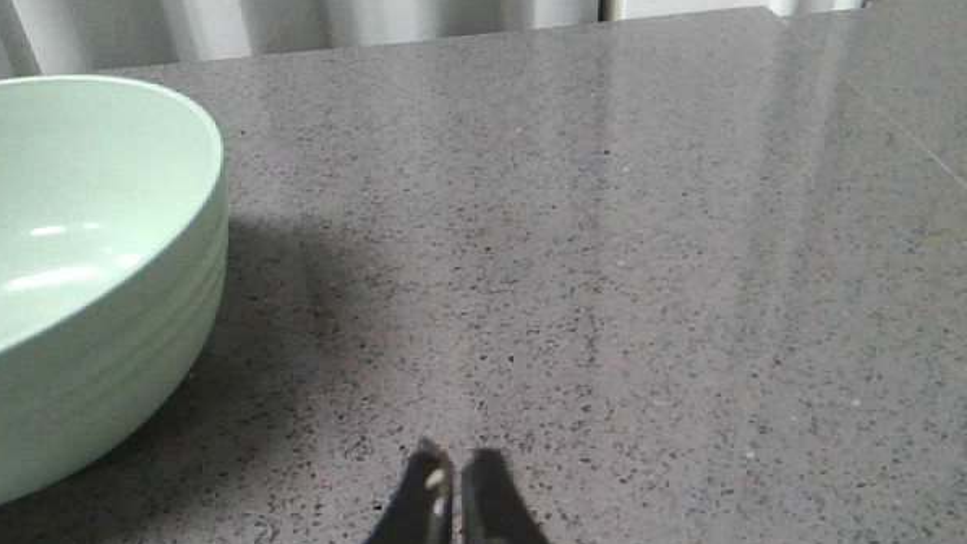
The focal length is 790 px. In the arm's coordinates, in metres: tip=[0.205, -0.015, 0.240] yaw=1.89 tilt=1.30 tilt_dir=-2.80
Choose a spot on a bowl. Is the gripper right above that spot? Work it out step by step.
Bowl: at (59, 274)
Going straight down, the gripper lands: below the picture
Gap right in the picture ≈ -0.184 m
Gap up in the picture ≈ 0.219 m
Picture right, in the arm's axes = (cos(yaw), sin(yaw)) = (cos(1.89), sin(1.89)) = (-0.314, 0.949)
Picture up, in the arm's axes = (-sin(yaw), cos(yaw)) = (-0.949, -0.314)
Move = gap right × picture right + gap up × picture up = -0.184 × (-0.314, 0.949) + 0.219 × (-0.949, -0.314) = (-0.150, -0.243) m
New position = tip + move = (0.205, -0.015) + (-0.150, -0.243) = (0.055, -0.258) m
Distance to move = √((-0.150)² + (-0.243)²) = 0.286 m
Lined up (within 0.02 m)? 0.286 ≥ 0.02, so no
